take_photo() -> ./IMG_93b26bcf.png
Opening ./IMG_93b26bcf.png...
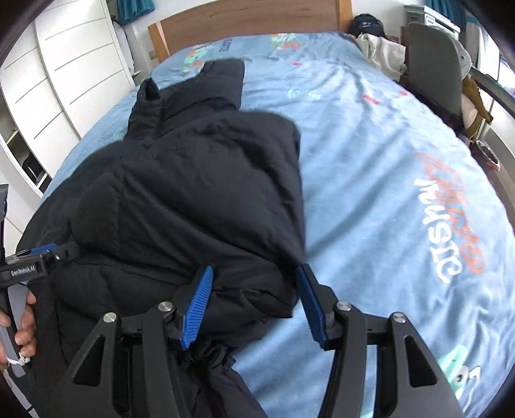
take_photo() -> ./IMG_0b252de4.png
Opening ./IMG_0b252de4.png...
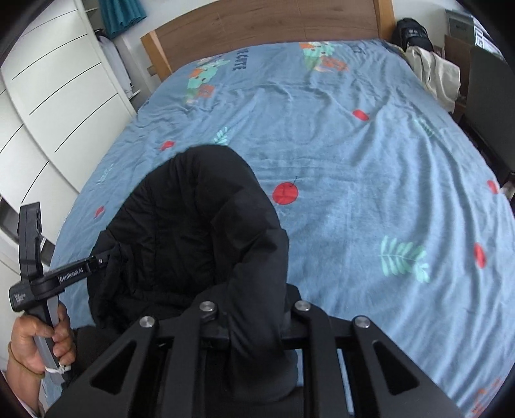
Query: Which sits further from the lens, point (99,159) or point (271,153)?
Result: Point (99,159)
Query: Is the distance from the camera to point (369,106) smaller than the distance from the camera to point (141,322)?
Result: No
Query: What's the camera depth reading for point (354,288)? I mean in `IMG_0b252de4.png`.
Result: 20.7 cm
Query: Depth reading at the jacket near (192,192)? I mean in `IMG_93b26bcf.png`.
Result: 12.9 cm
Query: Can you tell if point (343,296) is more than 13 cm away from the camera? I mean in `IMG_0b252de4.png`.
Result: Yes
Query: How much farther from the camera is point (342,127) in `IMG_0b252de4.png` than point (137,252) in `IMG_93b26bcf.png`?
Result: 25.0 cm
